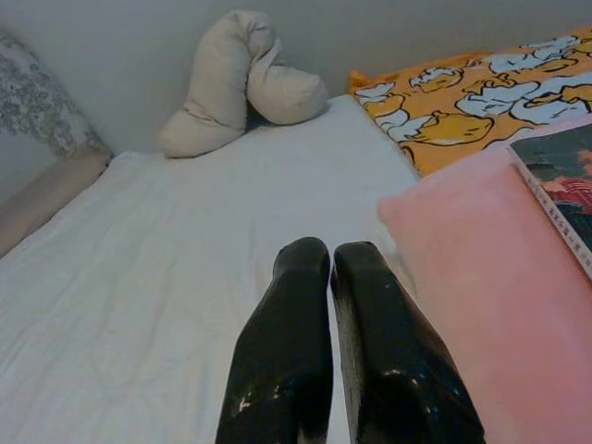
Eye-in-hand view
At what distance from the camera does pixel column 319, row 109 appear? Reply in plain English.
It's roughly 37.8 in from the lens.
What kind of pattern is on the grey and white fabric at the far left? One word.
floral
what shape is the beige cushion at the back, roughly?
curved, like an arch
Could you check if the white sheet at column 166, row 278 is closer to the camera than 40 in? Yes or no?
Yes.
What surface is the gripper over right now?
a bed with a white sheet
Quick one: depth of pixel column 106, row 317? Reply in plain English.
18.6 in or so.
How far apart are pixel column 106, row 317 and the white sheet at column 166, row 278 in real space, point to point? Reply in plain English.
~3.4 in
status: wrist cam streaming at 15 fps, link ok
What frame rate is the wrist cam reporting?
The wrist cam is reporting 15 fps.
